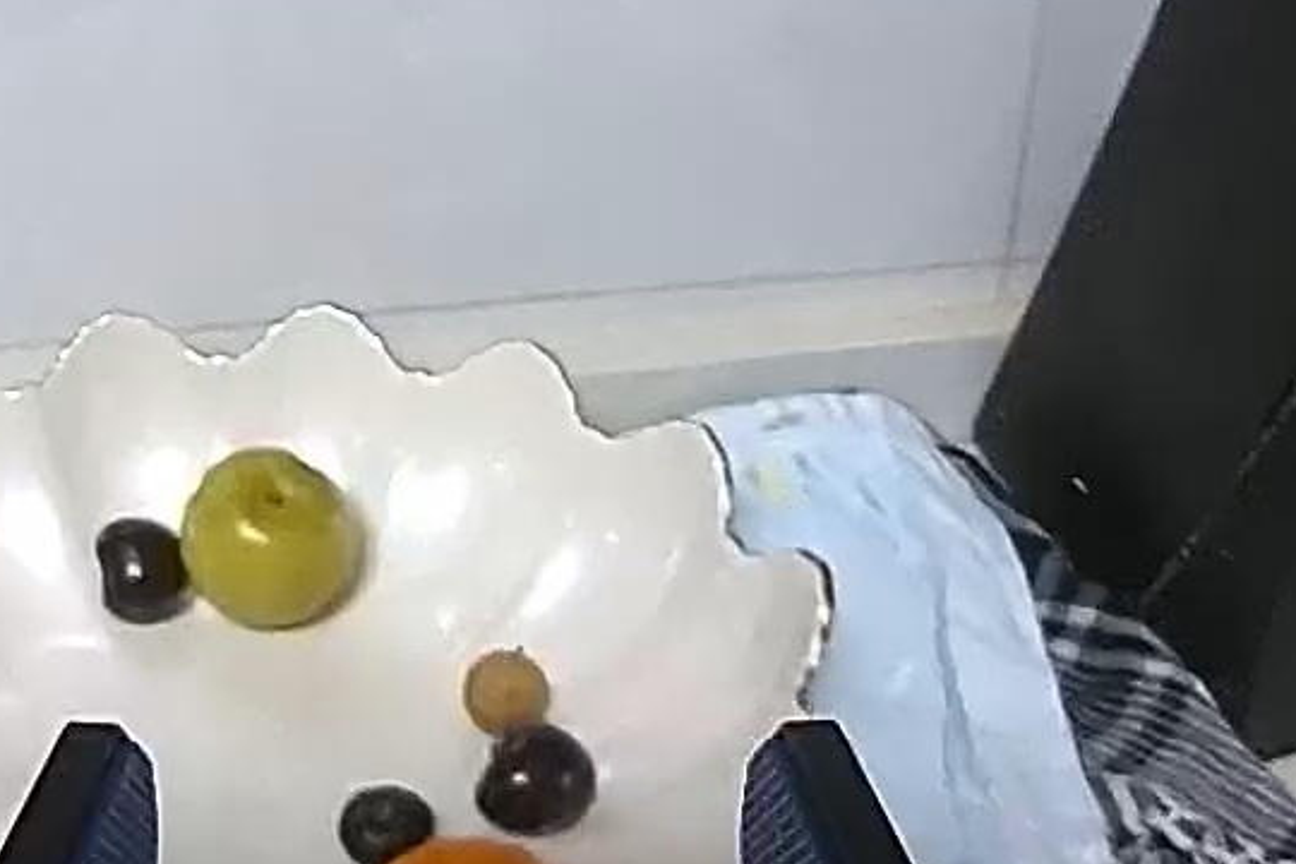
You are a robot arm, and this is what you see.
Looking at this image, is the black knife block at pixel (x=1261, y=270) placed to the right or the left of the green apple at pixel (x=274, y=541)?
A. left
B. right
B

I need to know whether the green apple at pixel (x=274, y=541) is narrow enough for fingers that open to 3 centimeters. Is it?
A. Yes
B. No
B

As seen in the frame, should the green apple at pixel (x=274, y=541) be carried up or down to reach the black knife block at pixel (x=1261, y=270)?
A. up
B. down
A

